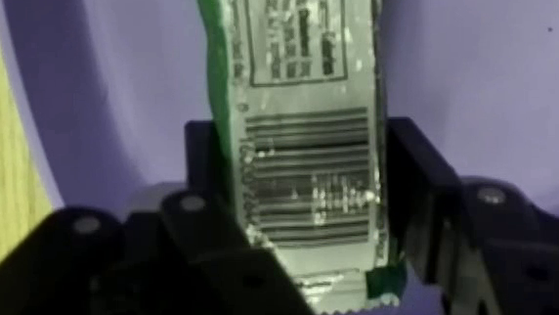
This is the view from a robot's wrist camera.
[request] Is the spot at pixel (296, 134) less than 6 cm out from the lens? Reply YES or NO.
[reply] NO
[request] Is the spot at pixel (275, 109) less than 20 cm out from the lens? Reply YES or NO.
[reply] YES
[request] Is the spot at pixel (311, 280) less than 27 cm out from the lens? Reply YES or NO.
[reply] YES
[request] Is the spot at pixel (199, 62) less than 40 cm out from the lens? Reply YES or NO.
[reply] YES
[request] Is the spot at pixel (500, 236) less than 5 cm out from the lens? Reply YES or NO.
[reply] NO
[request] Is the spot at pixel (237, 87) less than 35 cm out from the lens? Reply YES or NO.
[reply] YES
